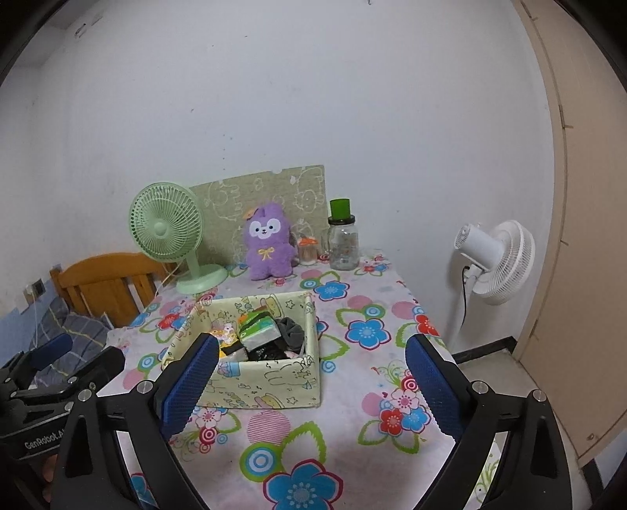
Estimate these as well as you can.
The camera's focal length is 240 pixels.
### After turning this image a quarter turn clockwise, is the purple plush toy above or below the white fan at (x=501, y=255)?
Above

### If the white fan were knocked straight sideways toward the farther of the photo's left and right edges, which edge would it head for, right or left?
Left

